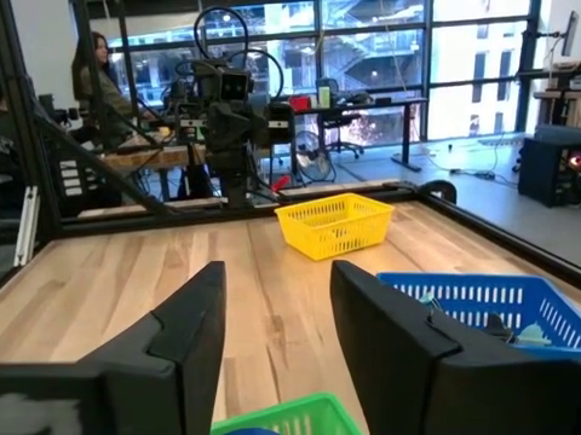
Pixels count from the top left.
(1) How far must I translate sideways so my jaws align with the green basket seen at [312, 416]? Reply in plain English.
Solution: 2.9 centimeters right, approximately.
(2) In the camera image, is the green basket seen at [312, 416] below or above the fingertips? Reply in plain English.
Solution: In the camera image, the green basket seen at [312, 416] is below the fingertips.
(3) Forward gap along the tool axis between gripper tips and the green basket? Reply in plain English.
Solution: 9.0 centimeters along the approach axis.
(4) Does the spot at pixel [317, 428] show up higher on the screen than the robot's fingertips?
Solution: No.
